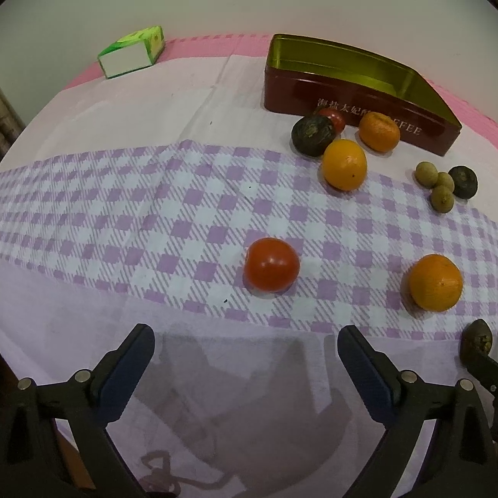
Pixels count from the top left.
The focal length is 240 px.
1. From the camera's point of view, which is nearer: the red tomato located at (x=271, y=263) or the gold tin tray?
1) the red tomato
2) the gold tin tray
1) the red tomato
2. Can I get the width of the red tomato located at (x=271, y=263)?
1) 5.2 cm
2) 3.0 cm
2) 3.0 cm
